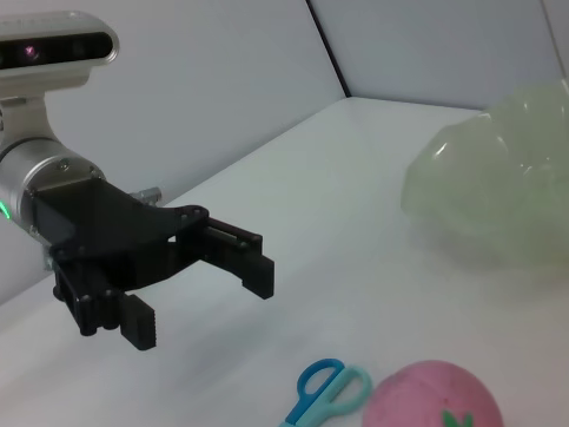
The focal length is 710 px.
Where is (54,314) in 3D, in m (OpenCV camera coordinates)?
(-0.239, 0.105, 0.741)

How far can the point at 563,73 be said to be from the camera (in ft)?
1.98

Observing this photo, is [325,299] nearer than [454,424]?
No

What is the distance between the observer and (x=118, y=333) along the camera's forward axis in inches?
25.32

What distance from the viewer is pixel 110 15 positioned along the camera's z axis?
2.703 feet

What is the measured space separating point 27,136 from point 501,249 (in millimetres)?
307

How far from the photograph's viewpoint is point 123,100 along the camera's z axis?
854 millimetres

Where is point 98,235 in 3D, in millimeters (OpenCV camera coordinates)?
(-99, 12, 378)

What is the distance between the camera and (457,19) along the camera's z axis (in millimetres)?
679

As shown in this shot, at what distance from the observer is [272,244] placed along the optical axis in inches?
26.23

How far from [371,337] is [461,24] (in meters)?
0.35

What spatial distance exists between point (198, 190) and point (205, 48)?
0.577ft

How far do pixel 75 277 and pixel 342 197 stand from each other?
374 millimetres

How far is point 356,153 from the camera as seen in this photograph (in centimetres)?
77.1

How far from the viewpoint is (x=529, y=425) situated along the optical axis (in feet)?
1.21

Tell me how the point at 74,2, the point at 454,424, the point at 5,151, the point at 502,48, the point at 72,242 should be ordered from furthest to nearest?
the point at 74,2, the point at 502,48, the point at 5,151, the point at 72,242, the point at 454,424

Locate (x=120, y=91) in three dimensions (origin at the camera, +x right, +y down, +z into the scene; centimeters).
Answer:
(-19.7, -14.7, 85.0)

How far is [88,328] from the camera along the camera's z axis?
0.34 metres

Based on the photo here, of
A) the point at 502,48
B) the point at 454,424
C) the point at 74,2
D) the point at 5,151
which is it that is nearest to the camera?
the point at 454,424

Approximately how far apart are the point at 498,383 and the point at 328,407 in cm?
9.8

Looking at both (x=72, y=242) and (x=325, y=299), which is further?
(x=325, y=299)

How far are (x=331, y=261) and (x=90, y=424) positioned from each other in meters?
0.23

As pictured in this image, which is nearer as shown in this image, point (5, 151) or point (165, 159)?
point (5, 151)
